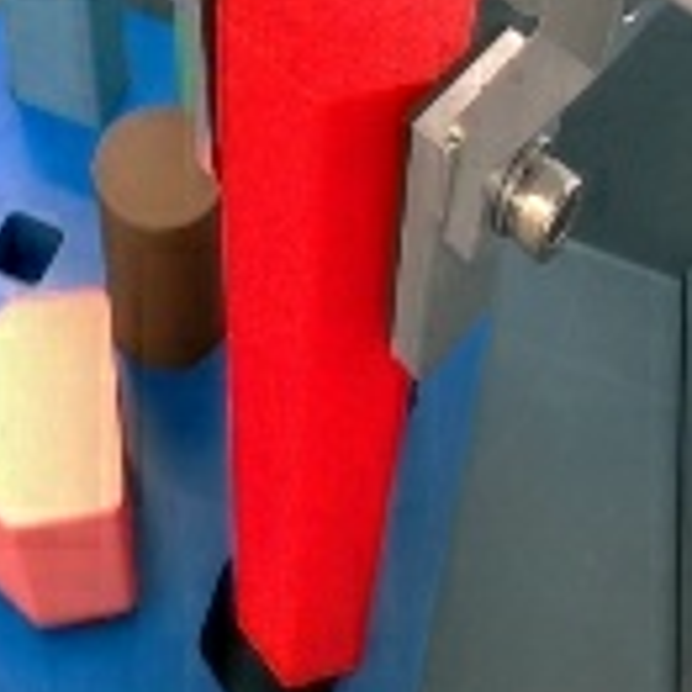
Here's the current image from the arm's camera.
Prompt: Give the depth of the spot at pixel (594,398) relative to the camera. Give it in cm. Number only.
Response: 35.7

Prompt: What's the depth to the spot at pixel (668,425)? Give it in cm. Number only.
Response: 35.6

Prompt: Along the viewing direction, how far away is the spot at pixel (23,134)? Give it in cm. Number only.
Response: 31.5

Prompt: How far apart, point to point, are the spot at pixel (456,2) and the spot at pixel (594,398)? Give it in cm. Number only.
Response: 25.4

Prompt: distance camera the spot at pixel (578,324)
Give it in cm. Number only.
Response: 37.5

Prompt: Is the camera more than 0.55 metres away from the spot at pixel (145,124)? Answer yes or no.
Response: No

